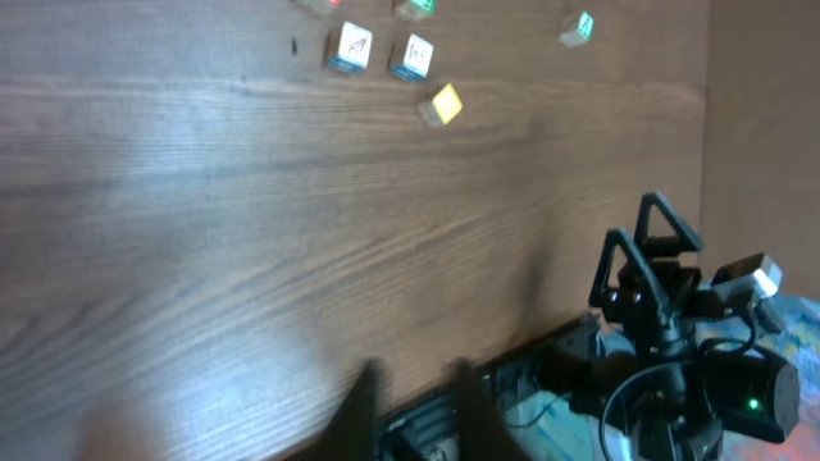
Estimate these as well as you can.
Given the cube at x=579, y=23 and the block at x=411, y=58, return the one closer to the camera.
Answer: block
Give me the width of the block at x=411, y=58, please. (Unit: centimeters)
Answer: 3.7
